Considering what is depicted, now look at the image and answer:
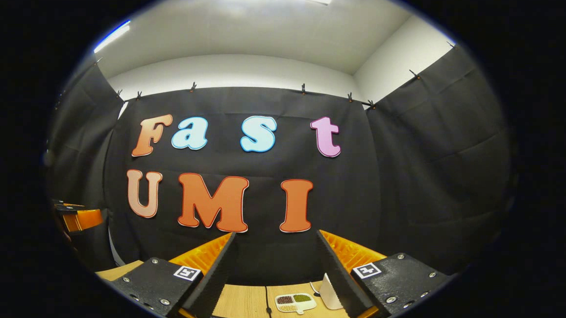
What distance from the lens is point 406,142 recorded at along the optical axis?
2.172 ft

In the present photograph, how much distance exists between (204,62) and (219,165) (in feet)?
5.66

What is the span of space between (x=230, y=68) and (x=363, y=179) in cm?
178.4

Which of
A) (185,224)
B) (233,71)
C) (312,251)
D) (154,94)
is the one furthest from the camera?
(233,71)

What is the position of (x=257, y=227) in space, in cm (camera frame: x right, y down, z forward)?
(-10.5, 32.3, 58.8)

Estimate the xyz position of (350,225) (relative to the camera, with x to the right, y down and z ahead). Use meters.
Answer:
(0.340, 0.373, 0.667)

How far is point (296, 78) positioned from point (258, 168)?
1438 mm

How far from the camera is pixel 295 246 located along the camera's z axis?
0.60 meters

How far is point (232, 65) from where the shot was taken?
4.753 feet

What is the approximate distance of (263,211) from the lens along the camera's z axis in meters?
0.61

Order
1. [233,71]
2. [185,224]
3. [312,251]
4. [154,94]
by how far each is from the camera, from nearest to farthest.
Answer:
[185,224]
[312,251]
[154,94]
[233,71]

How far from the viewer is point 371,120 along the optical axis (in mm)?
916

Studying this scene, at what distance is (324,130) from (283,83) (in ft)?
3.44

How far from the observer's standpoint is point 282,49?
1.53 metres

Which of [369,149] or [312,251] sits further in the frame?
[369,149]

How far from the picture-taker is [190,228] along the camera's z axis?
532 millimetres

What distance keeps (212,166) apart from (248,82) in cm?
123.0

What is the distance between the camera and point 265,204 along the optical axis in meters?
0.62

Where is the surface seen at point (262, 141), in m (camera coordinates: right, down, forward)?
(-0.091, -0.088, 0.692)

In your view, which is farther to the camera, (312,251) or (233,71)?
(233,71)

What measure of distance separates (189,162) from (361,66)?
2290mm

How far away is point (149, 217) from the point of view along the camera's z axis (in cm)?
48.9
